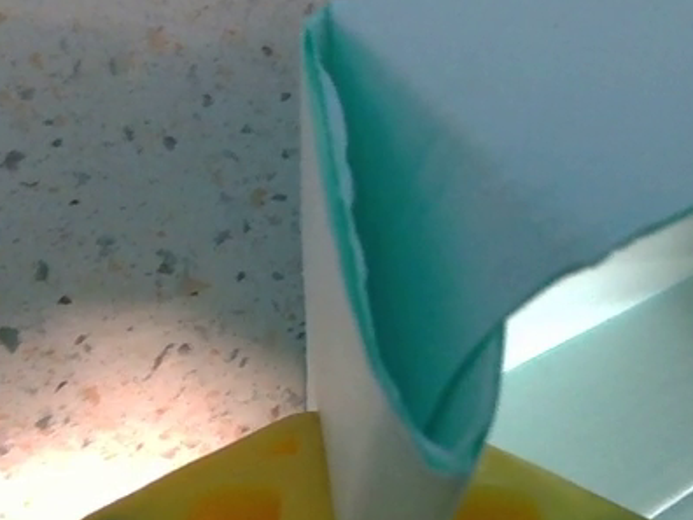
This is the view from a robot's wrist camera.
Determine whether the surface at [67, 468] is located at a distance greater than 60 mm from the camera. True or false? true
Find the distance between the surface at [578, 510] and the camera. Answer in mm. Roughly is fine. approx. 68 mm
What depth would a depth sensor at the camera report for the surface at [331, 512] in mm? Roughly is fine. approx. 68 mm
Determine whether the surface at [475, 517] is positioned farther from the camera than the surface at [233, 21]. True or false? false
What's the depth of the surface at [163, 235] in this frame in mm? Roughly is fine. approx. 118 mm
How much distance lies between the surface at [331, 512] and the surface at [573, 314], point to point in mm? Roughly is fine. approx. 100 mm
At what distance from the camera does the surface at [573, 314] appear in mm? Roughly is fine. approx. 153 mm
